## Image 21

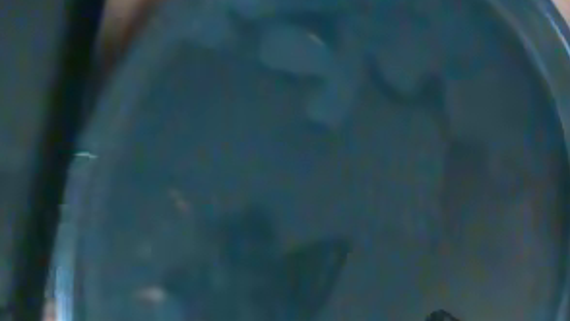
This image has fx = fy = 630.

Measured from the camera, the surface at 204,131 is 29.0 cm away.
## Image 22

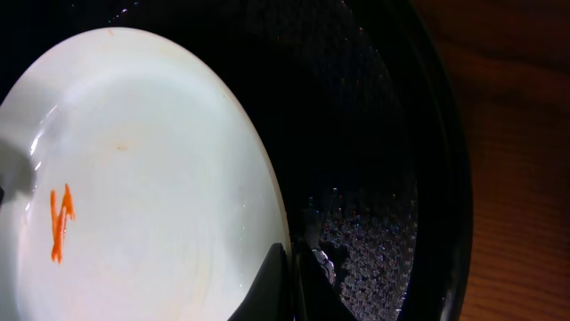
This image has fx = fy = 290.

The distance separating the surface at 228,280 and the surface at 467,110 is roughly 13.9 cm.
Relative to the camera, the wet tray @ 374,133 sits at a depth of 14.4 cm.
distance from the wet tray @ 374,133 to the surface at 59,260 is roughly 17.6 cm
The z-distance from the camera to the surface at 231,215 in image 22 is 12.3 cm.
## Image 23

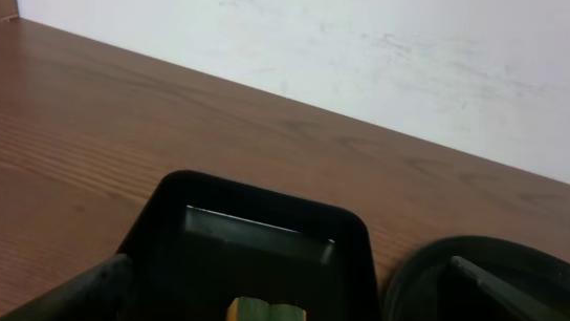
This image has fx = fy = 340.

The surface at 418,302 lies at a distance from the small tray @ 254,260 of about 15.0 cm.
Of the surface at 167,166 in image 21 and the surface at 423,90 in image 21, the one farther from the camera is the surface at 423,90 in image 21.
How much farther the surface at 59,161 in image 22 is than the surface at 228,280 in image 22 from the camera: 3.5 cm.
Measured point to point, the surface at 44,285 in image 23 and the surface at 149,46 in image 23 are 46.7 cm apart.
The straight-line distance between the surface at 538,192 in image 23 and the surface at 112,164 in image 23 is 63.8 cm.
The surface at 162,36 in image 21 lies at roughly 27.0 cm from the camera.
